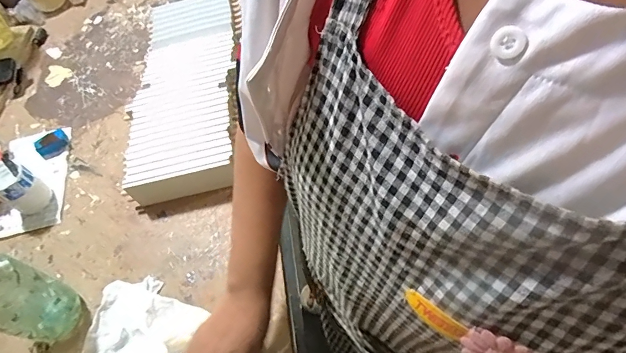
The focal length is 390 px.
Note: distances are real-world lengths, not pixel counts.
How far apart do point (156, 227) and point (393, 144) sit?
528mm

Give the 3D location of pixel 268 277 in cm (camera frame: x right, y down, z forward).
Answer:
(-5.3, 11.8, 45.3)

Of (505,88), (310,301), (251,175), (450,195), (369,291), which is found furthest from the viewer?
(310,301)

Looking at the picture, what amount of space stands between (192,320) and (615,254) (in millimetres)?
489

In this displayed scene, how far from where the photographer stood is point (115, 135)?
771 millimetres

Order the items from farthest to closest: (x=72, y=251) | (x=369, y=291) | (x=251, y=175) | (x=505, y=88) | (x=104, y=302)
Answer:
(x=72, y=251), (x=104, y=302), (x=251, y=175), (x=369, y=291), (x=505, y=88)

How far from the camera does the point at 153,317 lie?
0.533 m

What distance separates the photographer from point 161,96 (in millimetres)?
703

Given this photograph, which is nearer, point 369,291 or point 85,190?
point 369,291

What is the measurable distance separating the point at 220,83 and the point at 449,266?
0.583 m

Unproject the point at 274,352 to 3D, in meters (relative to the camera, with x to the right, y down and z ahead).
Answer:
(-0.051, 0.229, 0.510)

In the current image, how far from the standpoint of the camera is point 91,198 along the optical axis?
27.14 inches

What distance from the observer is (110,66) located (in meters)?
0.891

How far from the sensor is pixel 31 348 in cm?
55.4

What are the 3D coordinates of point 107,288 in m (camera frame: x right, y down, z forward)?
(-0.308, 0.168, 0.566)

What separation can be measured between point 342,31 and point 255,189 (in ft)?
0.847

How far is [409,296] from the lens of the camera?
0.255 metres

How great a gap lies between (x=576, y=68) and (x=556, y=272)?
3.75 inches

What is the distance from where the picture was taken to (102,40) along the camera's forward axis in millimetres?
951

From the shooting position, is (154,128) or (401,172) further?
(154,128)

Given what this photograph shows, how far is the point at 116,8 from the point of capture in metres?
1.025

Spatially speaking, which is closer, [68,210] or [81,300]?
[81,300]

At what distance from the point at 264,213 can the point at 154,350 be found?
246 millimetres
